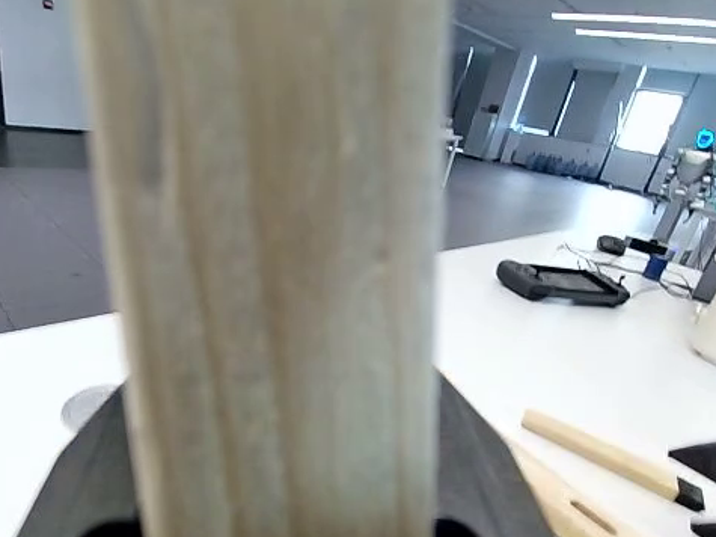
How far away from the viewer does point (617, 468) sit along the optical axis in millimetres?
401

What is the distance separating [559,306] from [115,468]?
0.807 metres

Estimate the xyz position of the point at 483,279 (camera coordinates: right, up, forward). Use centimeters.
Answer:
(21.5, -2.1, 81.7)

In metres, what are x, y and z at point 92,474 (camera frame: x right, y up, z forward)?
(-0.035, -0.027, 0.055)

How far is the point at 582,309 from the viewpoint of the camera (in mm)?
789

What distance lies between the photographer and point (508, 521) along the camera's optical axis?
5.6cm

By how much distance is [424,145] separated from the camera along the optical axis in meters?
0.050

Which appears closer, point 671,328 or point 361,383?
point 361,383

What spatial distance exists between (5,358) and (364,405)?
0.419 metres

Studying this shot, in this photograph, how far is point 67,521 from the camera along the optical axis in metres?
0.050

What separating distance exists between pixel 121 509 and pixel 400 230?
4.7cm

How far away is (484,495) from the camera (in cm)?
5.8

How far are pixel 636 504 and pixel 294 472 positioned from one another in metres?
0.429

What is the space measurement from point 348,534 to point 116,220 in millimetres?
42

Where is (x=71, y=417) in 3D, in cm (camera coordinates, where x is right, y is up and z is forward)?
(-20.4, -10.6, 30.0)

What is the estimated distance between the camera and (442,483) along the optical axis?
0.058 meters

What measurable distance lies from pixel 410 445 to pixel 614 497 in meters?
0.413

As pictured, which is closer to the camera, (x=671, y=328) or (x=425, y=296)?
(x=425, y=296)

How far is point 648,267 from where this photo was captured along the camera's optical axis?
109.7 centimetres

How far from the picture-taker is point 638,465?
1.307 feet
